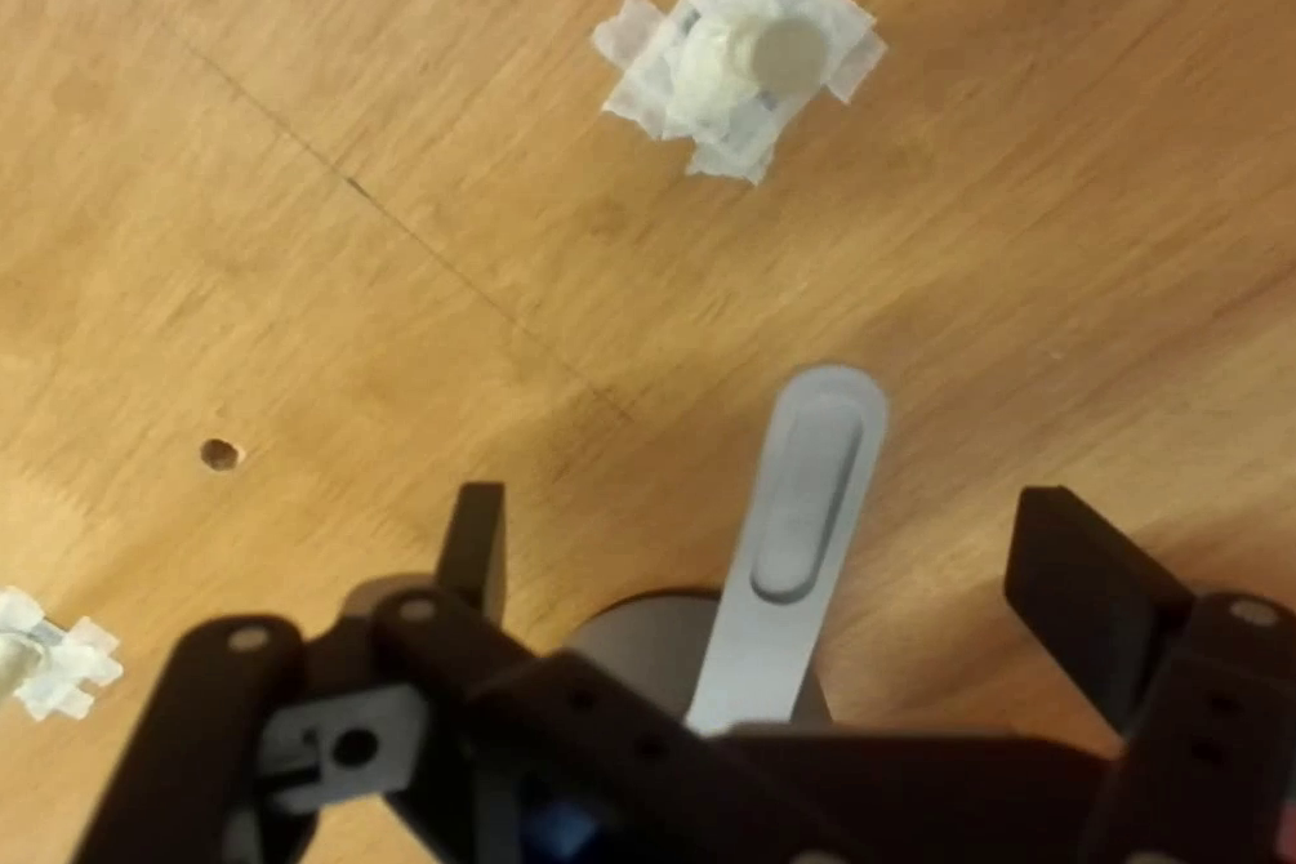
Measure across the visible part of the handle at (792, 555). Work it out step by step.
Actual size: about 1.9 cm
Edges: (738, 539), (841, 570)
Size in pixels = sqrt((841 - 738)^2 + (570 - 539)^2) = 108 px
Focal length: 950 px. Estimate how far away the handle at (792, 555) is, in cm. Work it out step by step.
Distance from the camera = focal length * actual size / size in pixels = 950 * 1.9 / 108 = 16.7 cm
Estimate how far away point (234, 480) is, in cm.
24.0
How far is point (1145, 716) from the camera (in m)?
0.09
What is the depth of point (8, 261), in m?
0.21
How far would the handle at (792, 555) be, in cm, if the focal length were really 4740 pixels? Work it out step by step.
Distance from the camera = focal length * actual size / size in pixels = 4740 * 1.9 / 108 = 83.4 cm
